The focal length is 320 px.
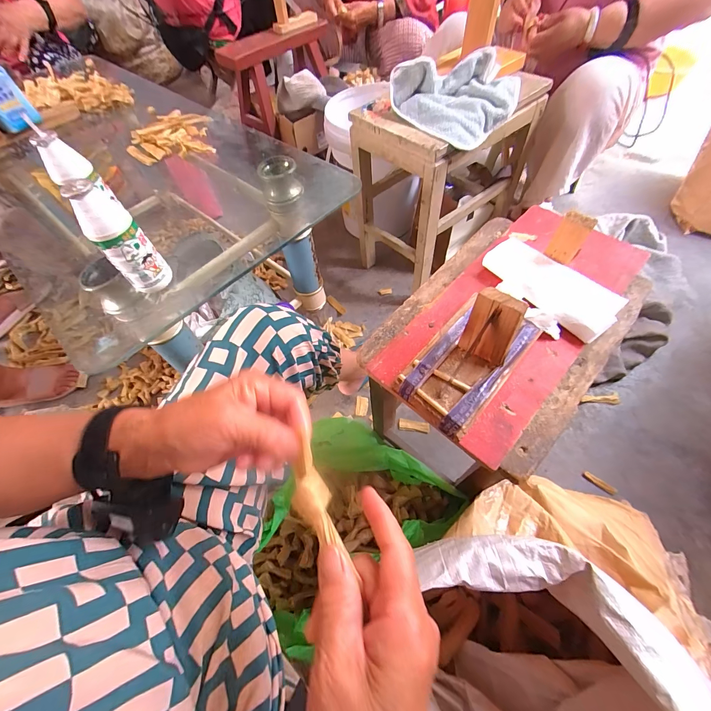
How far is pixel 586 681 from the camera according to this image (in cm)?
37.8

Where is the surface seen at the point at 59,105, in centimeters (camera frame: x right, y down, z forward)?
(-69.8, -59.0, 76.3)

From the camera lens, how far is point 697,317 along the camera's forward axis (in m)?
0.855

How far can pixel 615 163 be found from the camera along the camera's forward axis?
120.5cm

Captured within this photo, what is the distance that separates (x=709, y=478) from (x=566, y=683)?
576 mm

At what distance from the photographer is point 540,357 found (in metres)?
0.364

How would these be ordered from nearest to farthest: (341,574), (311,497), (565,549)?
(341,574) → (311,497) → (565,549)

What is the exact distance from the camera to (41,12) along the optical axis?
90.8cm

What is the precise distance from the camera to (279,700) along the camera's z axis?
294mm

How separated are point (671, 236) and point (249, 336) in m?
1.309

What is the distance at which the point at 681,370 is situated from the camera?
797 mm

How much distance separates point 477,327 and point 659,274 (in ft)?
3.083

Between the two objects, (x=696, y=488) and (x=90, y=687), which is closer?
(x=90, y=687)

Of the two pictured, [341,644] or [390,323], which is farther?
[390,323]

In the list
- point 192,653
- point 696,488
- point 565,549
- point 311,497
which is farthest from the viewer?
point 696,488

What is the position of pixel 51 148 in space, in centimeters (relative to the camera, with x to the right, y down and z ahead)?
(-38.2, -25.9, 40.7)

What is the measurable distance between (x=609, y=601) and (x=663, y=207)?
1.304 m

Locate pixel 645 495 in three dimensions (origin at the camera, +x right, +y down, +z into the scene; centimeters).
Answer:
(59.7, 28.8, 66.7)

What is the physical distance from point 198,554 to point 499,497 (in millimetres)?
374

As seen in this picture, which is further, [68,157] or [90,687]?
[68,157]

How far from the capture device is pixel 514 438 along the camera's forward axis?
0.322m

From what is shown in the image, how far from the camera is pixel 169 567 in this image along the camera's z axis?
0.929 ft

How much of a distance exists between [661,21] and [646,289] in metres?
0.694
